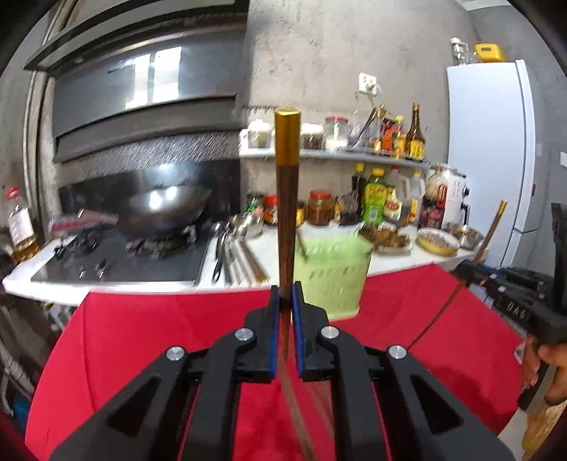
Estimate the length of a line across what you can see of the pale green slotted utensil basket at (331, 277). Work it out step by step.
Real size: about 15.5 cm
Edges: (333, 238), (333, 319)
Size in the image = 319 - 238 = 81 px
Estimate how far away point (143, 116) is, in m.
0.588
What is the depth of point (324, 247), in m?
0.417
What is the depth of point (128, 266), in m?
0.509
